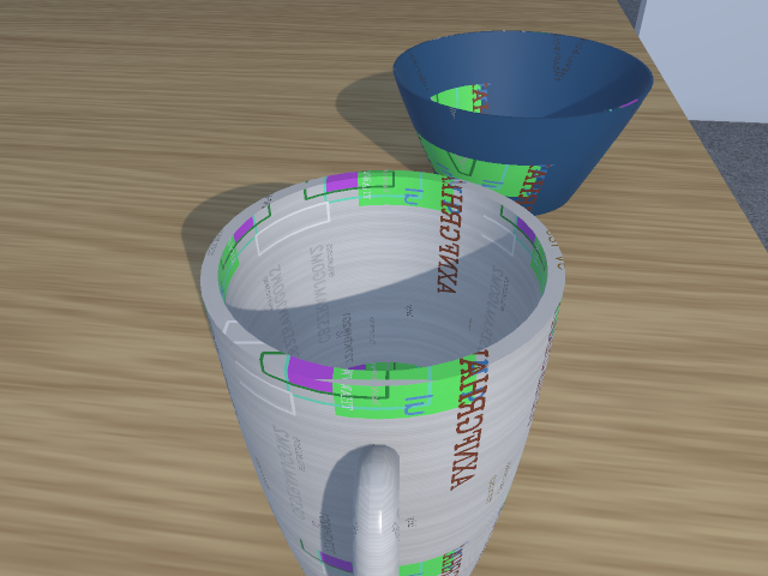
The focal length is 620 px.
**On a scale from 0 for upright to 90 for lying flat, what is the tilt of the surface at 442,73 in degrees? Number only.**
21

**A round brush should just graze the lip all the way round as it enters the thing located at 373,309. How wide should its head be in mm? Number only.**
86

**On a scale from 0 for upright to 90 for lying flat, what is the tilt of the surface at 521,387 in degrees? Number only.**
1

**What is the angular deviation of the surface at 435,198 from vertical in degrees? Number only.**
0

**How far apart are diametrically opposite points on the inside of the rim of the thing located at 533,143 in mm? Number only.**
159

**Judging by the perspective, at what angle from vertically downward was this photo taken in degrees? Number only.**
52

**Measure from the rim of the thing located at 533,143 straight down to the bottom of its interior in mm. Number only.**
80

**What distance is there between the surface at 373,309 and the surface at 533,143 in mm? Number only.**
173

